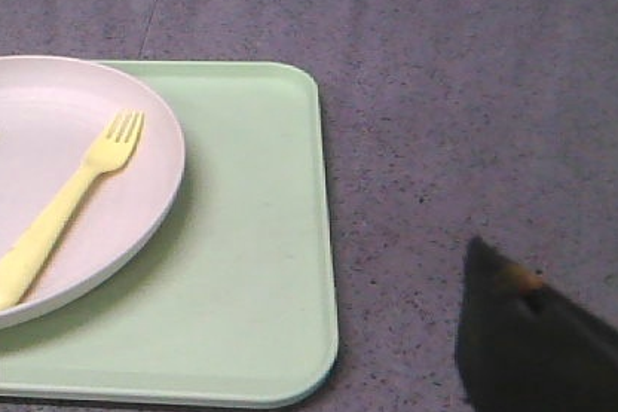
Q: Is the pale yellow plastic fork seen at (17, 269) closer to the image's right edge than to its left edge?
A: no
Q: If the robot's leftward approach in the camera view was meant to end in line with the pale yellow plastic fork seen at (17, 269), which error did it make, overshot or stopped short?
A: stopped short
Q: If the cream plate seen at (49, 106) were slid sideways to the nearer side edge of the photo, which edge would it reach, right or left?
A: left
